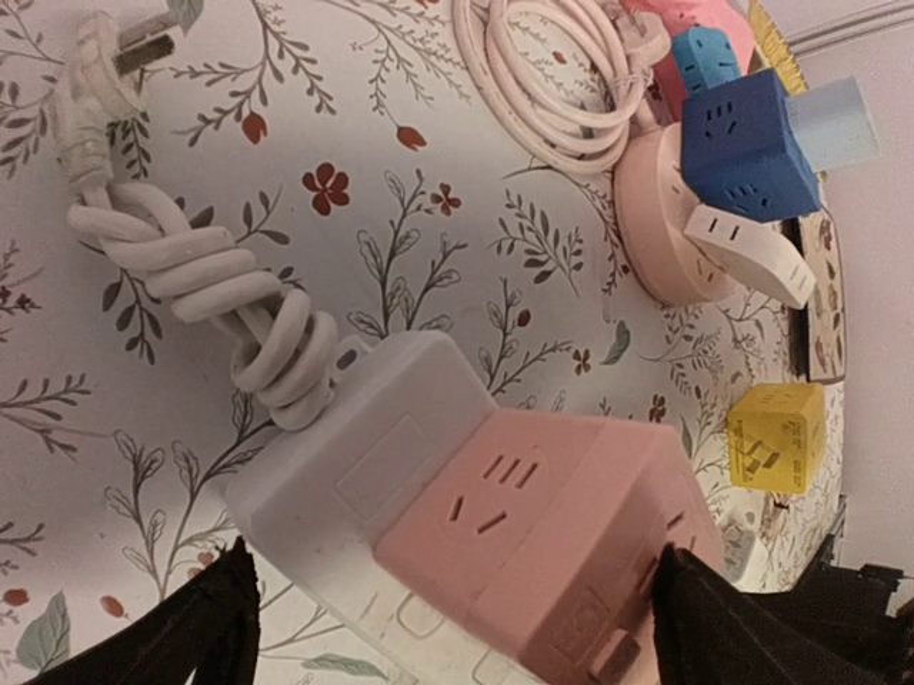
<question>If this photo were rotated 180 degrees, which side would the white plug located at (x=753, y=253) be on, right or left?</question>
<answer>left</answer>
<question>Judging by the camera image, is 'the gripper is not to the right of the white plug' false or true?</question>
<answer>true</answer>
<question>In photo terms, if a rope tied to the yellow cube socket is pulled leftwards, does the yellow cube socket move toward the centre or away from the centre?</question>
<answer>toward the centre</answer>
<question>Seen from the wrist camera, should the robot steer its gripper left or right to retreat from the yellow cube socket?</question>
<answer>left</answer>
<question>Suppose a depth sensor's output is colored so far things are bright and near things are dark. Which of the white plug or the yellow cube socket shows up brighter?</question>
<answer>the yellow cube socket</answer>
